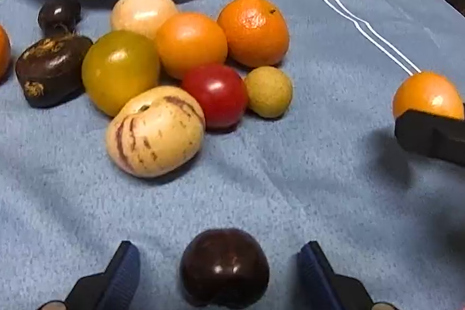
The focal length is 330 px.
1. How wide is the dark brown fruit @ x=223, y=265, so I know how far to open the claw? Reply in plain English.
Somewhere near 1.2 inches.
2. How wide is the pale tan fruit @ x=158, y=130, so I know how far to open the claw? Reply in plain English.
Somewhere near 1.6 inches.
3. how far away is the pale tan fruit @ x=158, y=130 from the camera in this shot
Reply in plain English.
4.7 inches.
